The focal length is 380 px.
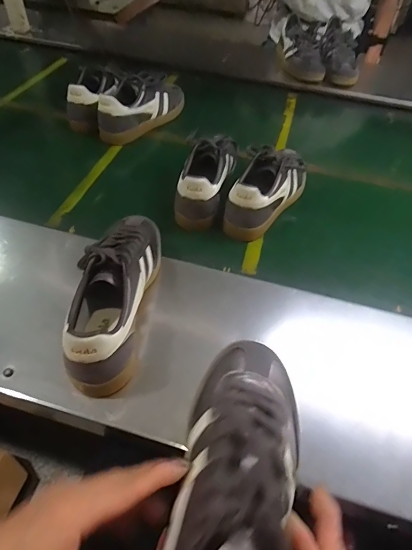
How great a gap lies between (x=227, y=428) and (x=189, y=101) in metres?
1.100

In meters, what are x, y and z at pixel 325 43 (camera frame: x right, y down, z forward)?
(0.354, -0.687, 1.119)

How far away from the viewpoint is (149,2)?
1708 millimetres

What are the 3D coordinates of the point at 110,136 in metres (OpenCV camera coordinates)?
(-0.218, -0.316, 0.861)

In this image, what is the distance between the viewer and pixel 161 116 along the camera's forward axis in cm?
92.2

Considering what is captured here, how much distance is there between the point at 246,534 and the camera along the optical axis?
0.233m

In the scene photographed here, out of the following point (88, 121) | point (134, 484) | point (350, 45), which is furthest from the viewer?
point (350, 45)

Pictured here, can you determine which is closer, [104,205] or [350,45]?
[104,205]

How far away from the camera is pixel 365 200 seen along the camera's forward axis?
2.569 ft

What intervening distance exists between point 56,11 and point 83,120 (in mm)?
814

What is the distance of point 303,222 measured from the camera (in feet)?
2.519

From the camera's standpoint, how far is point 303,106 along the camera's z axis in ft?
3.891

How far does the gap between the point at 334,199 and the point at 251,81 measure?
1.916 feet

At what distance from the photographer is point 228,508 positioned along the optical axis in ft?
0.731

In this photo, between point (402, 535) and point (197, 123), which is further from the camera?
point (197, 123)

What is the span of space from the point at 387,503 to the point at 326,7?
4.884 feet

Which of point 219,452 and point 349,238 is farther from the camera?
point 349,238

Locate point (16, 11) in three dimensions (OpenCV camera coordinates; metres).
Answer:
(-0.590, -0.817, 1.170)

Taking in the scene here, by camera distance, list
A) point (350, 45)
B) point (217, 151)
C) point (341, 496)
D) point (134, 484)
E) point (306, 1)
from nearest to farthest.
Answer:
1. point (134, 484)
2. point (341, 496)
3. point (217, 151)
4. point (350, 45)
5. point (306, 1)

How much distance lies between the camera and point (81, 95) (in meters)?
0.825

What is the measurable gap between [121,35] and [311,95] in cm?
85.0

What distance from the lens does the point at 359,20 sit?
136.2cm

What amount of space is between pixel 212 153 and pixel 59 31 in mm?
1150
